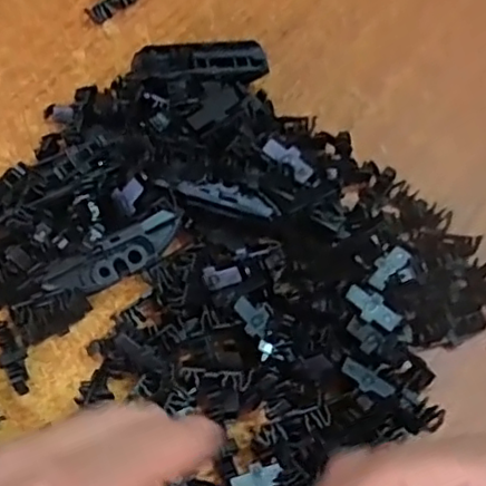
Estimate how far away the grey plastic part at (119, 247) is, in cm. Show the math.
Edges: (41, 289), (180, 218)
Real size ≈ 7.3 cm
Apparent size = √((180 − 41)² + (289 − 218)²) = 156 px
Focal length ≈ 670 px
Depth = focal length × real size ÷ apparent size = 670 × 7.3 ÷ 156 = 31.4 cm
